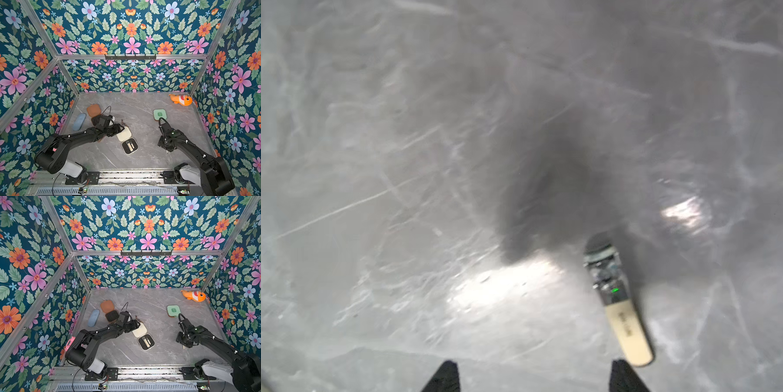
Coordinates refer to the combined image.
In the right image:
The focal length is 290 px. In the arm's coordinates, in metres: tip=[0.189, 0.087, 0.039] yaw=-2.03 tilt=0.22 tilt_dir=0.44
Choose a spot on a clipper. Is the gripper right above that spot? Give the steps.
Clipper: pixel (619, 309)
Going straight down, the gripper lands at: (536, 308)
Gap right in the image ≈ 0.034 m
Gap up in the image ≈ 0.005 m
Image right, in the arm's axes = (cos(yaw), sin(yaw)) = (cos(-2.03), sin(-2.03)) = (-0.443, -0.896)
Image up, in the arm's axes = (-sin(yaw), cos(yaw)) = (0.896, -0.443)
Move = gap right × image right + gap up × image up = 0.034 × (-0.443, -0.896) + 0.005 × (0.896, -0.443) = (-0.011, -0.033) m
New position = tip + move = (0.189, 0.087) + (-0.011, -0.033) = (0.178, 0.054) m
Distance to move = √((-0.011)² + (-0.033)²) = 0.035 m
Lined up (within 0.02 m)? 0.035 ≥ 0.02, so no
